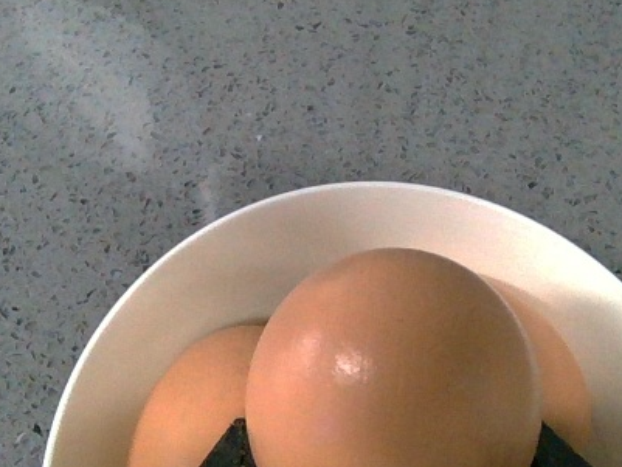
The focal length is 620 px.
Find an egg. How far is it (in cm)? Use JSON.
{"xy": [393, 399], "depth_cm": 7.2}
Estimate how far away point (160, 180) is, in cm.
19.4
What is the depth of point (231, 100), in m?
0.210
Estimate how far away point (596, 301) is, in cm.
12.1
